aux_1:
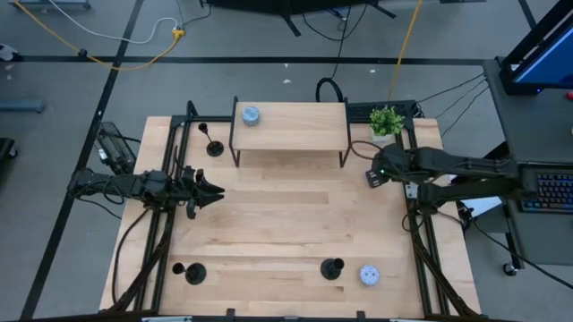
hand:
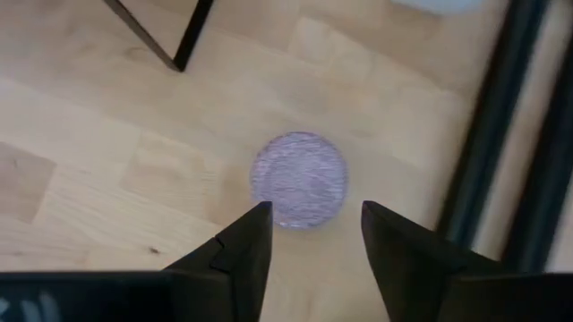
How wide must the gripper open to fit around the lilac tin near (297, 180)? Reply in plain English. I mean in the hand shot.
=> The lilac tin near (297, 180): about 6.0 cm.
